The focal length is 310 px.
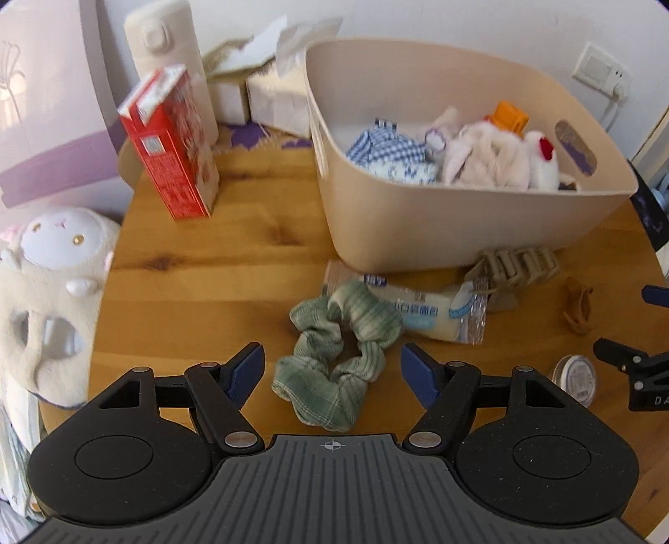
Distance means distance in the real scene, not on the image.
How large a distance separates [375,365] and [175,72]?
247 millimetres

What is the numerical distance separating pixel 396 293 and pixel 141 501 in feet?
0.690

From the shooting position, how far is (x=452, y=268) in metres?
0.252

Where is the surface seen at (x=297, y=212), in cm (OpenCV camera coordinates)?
(-3.6, -6.0, 27.3)

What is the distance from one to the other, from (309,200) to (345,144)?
0.248ft

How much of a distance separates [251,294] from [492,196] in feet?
0.621

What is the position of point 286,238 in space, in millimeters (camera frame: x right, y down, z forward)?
(-44, -35, 264)

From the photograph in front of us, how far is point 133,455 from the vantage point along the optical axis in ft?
0.151

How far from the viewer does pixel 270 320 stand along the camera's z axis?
0.770 feet

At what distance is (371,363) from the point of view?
0.189 m

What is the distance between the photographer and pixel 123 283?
24.7 centimetres

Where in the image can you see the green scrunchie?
[341, 352]

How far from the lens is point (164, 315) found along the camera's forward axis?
23.6 cm

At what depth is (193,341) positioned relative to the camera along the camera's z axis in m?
0.227

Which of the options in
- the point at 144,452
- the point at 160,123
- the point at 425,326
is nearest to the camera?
the point at 144,452

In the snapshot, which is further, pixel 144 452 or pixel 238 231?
pixel 238 231

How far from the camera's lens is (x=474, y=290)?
228 mm
